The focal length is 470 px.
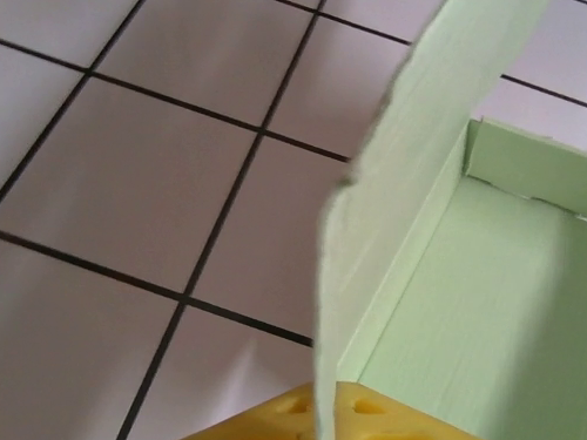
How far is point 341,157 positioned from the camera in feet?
0.829

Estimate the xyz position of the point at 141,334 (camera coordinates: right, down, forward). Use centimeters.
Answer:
(-6.6, 5.0, 20.3)

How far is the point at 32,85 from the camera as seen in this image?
0.838ft

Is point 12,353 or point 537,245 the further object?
point 537,245

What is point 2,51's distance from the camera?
0.865 ft

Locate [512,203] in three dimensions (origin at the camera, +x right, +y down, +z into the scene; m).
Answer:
(0.115, -0.009, 0.237)

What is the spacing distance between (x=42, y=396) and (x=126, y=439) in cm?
3.9

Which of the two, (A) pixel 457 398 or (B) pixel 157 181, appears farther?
(B) pixel 157 181

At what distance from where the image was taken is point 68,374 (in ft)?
0.636

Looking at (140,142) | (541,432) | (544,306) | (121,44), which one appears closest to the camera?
(541,432)

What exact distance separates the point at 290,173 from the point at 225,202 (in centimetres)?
3.7

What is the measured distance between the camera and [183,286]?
21.4 cm

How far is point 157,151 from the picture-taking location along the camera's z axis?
24.4cm

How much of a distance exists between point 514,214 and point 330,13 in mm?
171

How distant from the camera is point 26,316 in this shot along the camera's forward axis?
0.203m

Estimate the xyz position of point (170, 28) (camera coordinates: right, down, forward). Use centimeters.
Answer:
(-7.2, -11.3, 28.2)

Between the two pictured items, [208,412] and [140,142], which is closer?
[208,412]

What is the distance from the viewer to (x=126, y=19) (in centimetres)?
28.2

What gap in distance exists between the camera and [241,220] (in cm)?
23.1

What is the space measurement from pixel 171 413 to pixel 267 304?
6.0 centimetres

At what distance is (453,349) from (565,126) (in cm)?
16.7

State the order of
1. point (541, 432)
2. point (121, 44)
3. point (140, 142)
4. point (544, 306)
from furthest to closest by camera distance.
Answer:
point (121, 44), point (140, 142), point (544, 306), point (541, 432)

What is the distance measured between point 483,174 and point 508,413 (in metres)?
0.118
